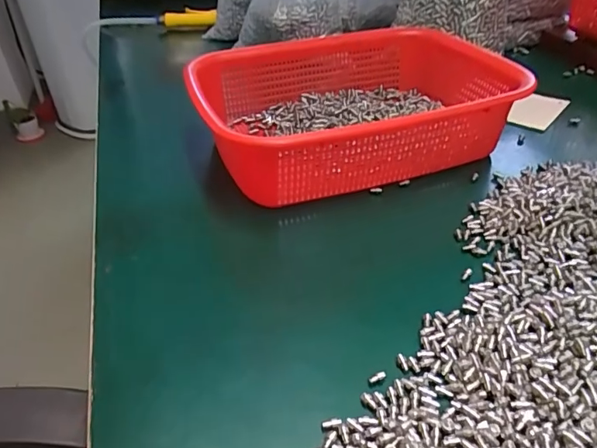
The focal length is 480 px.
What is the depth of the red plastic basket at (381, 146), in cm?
46.4
